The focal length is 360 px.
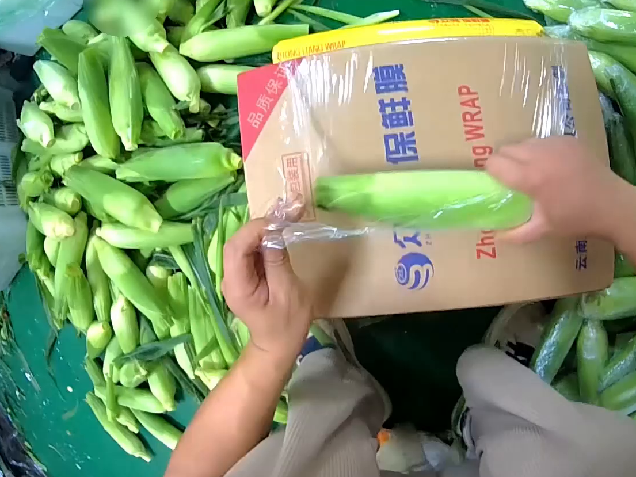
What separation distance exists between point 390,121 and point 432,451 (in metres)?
0.52

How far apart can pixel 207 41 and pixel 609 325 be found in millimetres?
788

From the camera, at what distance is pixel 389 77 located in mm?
349

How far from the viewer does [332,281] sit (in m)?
0.39

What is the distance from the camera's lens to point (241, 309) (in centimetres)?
27.7

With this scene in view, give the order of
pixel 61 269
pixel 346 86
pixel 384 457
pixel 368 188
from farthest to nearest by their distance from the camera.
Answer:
1. pixel 61 269
2. pixel 384 457
3. pixel 346 86
4. pixel 368 188

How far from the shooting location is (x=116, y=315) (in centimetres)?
60.8

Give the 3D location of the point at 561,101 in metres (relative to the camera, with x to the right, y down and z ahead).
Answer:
(0.266, -0.156, 0.303)

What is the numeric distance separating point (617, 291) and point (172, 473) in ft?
1.92

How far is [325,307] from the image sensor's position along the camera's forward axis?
0.40m

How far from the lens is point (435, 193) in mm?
290

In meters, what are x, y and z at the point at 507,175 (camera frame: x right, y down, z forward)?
(0.163, -0.056, 0.271)

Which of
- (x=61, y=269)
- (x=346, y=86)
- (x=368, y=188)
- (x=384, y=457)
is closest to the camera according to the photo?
(x=368, y=188)

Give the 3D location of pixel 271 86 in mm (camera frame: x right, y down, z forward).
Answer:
(-54, -174, 376)

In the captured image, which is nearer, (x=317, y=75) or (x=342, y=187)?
(x=342, y=187)

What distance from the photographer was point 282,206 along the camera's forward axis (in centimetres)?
28.8

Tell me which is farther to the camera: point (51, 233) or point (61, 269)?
point (61, 269)

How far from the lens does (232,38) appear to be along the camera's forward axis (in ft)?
1.67

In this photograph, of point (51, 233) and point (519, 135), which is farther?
point (51, 233)

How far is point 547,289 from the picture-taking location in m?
0.33

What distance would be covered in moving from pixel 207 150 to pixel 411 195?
14.18 inches

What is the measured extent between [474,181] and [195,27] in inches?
21.54

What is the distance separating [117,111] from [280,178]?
1.130ft
